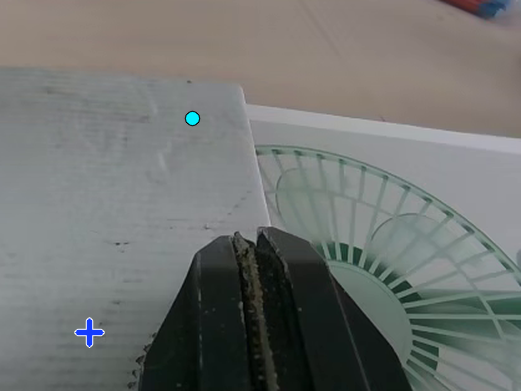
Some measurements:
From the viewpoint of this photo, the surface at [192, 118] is 13.4 centimeters away.
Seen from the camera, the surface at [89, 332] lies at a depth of 8.8 centimeters.
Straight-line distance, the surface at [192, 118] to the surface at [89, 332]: 6.7 centimeters.
